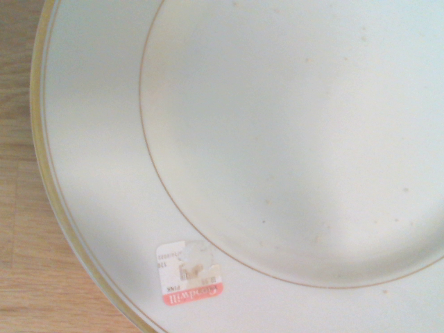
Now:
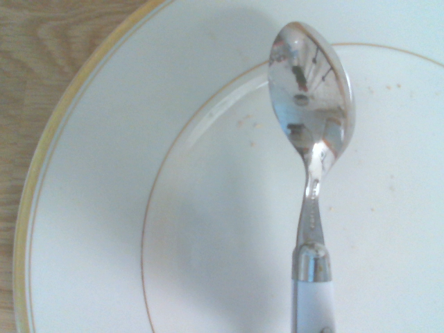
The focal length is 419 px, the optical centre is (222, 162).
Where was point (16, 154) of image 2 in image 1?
[25, 24]
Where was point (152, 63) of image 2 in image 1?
out of view
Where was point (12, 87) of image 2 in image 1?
out of view
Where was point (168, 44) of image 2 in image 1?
out of view
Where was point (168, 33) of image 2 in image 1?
out of view
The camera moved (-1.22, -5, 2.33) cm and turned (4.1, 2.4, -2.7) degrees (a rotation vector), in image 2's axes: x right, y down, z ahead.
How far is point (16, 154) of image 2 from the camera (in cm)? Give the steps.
Match in image 1: (25, 24)
Lens distortion: small
Corrected for the turn = (25, 24) rotated by (-4.1, -2.4, 2.7) degrees = (14, 45)
Parallax in y = 45 - 154 = -109 px
Pixels from centre = 45 - 162 = -117 px
Depth = (focal length · move down - pixels from centre · move ahead) / parallax = (419 · (-5) - (-117) · 2.33) / (-109) = (-2095 - (-272.61)) / (-109) = -1822.39 / (-109) = 16.7 cm
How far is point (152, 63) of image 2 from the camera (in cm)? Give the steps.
Match in image 1: out of view, so can't triangulate
Depth ≈ 16.7 cm
